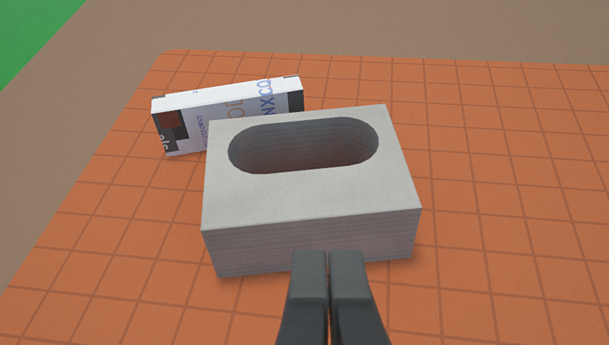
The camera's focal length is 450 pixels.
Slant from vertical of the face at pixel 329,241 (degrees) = 0
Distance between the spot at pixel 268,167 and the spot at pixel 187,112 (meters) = 0.05
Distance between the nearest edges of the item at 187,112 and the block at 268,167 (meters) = 0.02
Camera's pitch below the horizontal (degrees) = 47
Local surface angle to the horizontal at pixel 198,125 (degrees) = 90
